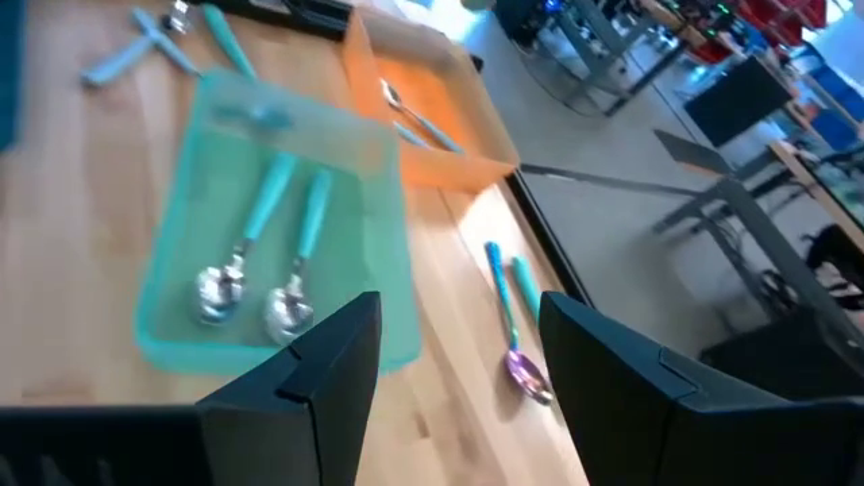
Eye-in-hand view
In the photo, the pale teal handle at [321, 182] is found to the left of the gripper.
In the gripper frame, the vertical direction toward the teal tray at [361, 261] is down.
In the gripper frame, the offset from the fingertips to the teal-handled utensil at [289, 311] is 0.12 m to the left, 0.12 m down and 0.21 m forward.
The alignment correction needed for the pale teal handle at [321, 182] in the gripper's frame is 0.12 m to the left and 0.04 m down.
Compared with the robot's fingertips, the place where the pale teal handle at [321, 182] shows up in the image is higher.
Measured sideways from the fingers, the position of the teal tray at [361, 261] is 0.08 m to the left.
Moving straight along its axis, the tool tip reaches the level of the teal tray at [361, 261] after 0.30 m.
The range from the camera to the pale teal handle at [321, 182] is 0.44 m.
